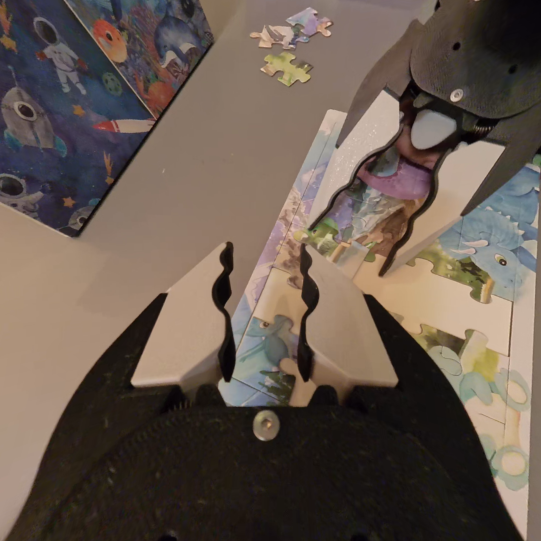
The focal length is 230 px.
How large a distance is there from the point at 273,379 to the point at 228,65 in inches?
13.83

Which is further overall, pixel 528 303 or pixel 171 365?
pixel 528 303

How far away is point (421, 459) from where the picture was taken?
0.149ft

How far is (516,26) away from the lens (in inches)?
4.40

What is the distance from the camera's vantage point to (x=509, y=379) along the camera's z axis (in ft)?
0.53

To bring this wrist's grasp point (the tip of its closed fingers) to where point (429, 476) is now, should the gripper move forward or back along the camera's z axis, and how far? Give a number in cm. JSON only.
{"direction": "back", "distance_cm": 11.0}

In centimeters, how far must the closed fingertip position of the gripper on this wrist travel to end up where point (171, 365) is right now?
10.0

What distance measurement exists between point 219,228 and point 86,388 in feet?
0.53

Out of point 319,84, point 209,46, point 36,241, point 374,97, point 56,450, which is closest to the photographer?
point 56,450

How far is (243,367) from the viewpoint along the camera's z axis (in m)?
0.17

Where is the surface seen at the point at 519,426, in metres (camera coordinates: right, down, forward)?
(0.168, 0.106, 0.153)

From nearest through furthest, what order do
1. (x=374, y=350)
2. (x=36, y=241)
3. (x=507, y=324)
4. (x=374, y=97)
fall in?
1. (x=374, y=350)
2. (x=374, y=97)
3. (x=507, y=324)
4. (x=36, y=241)

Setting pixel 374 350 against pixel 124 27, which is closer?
pixel 374 350

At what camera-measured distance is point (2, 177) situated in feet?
0.51

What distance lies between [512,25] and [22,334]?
36.1cm

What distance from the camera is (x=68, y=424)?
0.05 m

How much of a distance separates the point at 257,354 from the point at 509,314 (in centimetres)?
19.8

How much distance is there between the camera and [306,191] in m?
0.22

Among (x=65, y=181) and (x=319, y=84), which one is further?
(x=319, y=84)

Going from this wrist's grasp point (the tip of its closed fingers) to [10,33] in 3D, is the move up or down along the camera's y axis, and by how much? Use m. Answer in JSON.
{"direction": "up", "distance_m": 0.140}

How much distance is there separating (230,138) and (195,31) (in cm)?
14.6

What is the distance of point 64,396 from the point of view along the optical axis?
162 mm

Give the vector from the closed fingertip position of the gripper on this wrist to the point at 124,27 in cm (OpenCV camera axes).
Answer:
(-13.0, -20.3, 5.0)

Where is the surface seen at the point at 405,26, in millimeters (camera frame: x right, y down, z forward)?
(177, -319, 298)

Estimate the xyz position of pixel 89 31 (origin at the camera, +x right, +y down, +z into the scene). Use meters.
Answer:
(-0.146, -0.192, 0.183)

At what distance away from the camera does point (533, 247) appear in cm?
19.6

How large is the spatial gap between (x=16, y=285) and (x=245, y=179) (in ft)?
0.71
